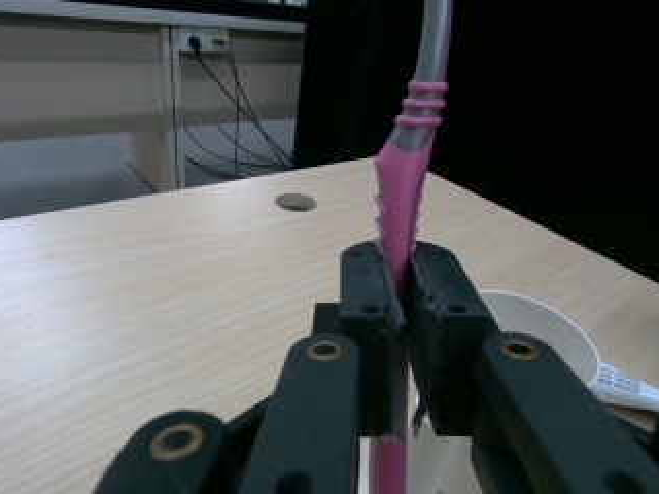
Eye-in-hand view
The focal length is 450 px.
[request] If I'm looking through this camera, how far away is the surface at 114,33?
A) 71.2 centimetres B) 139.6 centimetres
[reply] B)
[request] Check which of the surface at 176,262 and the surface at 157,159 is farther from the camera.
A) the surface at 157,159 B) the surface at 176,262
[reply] A)
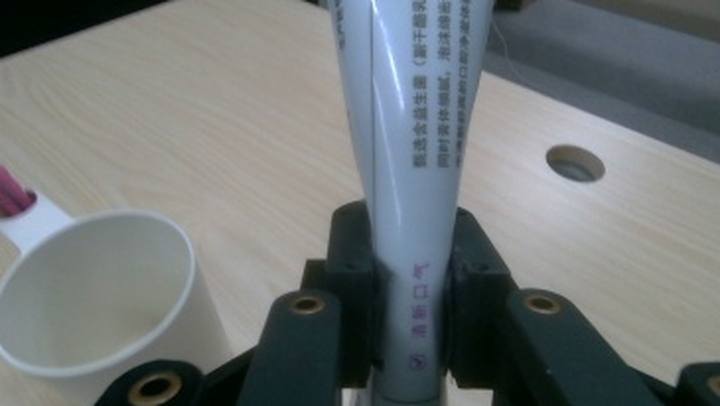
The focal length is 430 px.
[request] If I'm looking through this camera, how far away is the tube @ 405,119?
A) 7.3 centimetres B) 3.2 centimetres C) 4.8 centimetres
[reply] A)
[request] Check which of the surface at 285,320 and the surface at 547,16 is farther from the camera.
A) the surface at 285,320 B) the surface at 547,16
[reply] B)
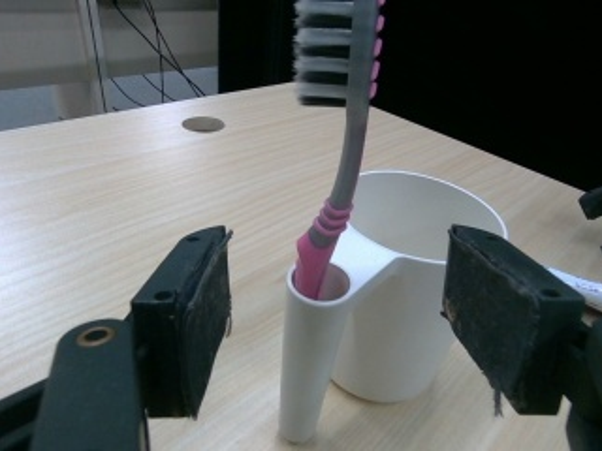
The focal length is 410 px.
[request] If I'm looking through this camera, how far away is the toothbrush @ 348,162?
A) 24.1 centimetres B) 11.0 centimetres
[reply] B)
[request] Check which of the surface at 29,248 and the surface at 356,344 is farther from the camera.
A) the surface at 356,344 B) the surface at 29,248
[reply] B)
